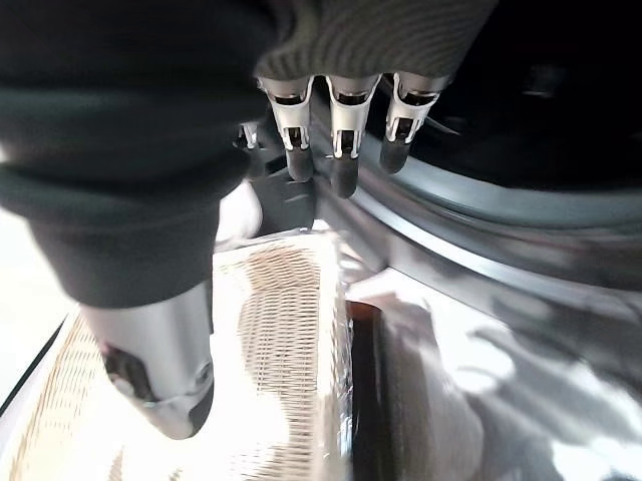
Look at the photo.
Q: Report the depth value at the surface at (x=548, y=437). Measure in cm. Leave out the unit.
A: 47.7
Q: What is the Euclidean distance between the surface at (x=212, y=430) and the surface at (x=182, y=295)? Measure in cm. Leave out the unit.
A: 34.0
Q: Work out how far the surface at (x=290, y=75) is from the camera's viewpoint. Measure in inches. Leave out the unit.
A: 3.5
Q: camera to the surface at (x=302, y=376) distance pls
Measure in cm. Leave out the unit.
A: 32.7
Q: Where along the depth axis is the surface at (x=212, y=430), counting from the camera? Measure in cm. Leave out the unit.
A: 34.8
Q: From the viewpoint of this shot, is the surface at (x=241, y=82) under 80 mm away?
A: yep
